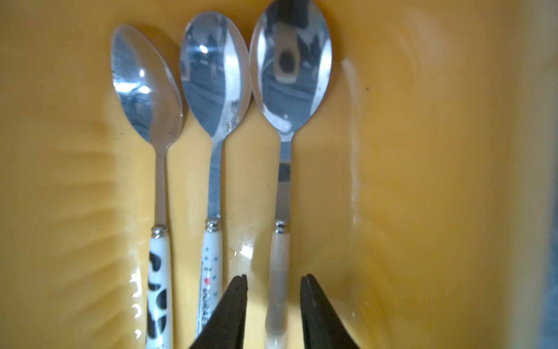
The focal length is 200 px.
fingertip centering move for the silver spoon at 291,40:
right 0.7 centimeters, then up 9.8 centimeters
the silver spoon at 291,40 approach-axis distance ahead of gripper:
3.2 centimeters
